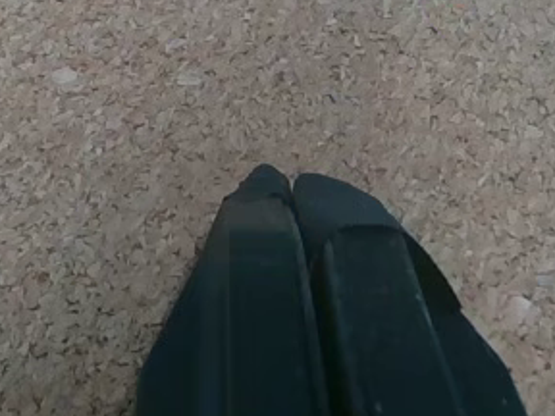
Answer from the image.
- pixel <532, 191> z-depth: 11 cm
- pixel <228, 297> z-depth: 7 cm
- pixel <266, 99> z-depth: 12 cm
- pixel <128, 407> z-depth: 9 cm
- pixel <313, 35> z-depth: 12 cm
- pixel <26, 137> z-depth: 11 cm
